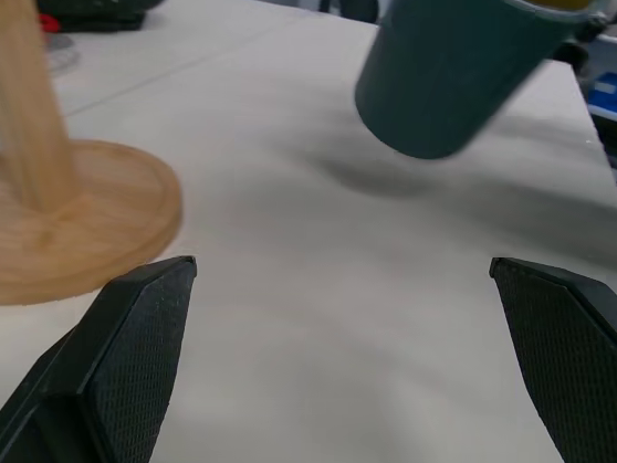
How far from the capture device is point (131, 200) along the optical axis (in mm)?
222

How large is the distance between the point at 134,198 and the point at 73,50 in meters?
0.28

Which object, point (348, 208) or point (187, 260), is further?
point (348, 208)

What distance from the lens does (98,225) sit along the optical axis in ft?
0.67

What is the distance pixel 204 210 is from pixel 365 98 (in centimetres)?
11.3

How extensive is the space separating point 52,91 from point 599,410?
0.700 feet

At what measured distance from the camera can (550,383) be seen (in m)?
0.08

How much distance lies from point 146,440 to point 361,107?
8.97 inches

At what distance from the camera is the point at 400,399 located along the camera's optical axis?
154 mm

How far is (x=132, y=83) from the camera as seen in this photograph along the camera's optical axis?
0.38 m

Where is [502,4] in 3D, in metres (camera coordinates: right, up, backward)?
(0.078, 0.091, -0.175)

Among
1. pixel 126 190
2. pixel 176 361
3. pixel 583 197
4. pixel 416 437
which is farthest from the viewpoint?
pixel 583 197

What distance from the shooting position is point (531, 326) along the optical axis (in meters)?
0.09

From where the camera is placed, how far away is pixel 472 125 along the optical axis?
0.23m

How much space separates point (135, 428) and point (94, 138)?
27.4 cm

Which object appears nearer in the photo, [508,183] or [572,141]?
[508,183]

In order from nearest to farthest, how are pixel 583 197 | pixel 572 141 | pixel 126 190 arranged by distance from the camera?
pixel 126 190 → pixel 583 197 → pixel 572 141

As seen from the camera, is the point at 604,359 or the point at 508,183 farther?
the point at 508,183

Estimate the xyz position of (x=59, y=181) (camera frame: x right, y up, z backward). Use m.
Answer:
(-0.118, 0.024, -0.204)

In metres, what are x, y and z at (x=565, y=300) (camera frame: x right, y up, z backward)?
(0.044, -0.012, -0.074)

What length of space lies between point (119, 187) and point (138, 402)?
0.18 m

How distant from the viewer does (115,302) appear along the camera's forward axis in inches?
2.76

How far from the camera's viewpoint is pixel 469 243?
24.3cm
